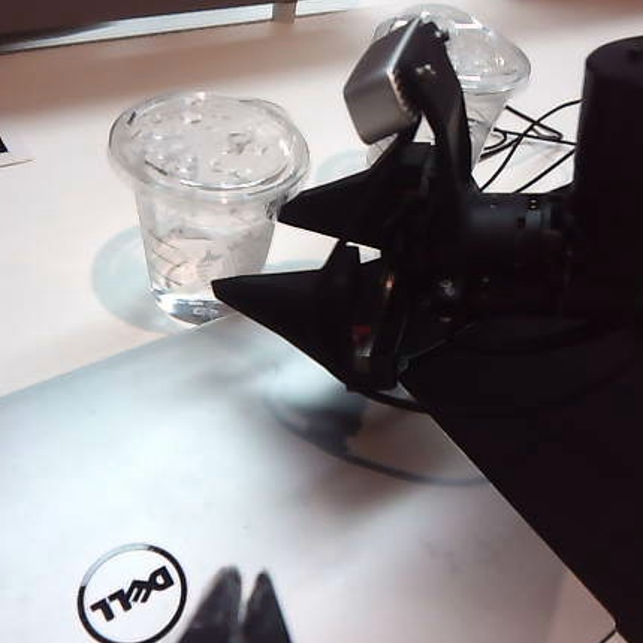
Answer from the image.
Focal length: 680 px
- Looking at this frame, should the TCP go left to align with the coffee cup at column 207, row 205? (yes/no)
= yes
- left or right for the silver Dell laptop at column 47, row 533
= left
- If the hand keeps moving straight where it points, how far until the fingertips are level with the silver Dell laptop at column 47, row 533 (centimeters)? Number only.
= 13.2
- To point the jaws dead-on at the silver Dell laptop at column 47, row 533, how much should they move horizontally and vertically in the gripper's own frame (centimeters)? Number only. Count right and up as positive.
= (-9.7, -12.5)
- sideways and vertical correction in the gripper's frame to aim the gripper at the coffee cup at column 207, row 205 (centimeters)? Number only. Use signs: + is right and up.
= (-4.0, -2.2)
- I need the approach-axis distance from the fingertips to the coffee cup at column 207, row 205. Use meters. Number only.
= 0.230
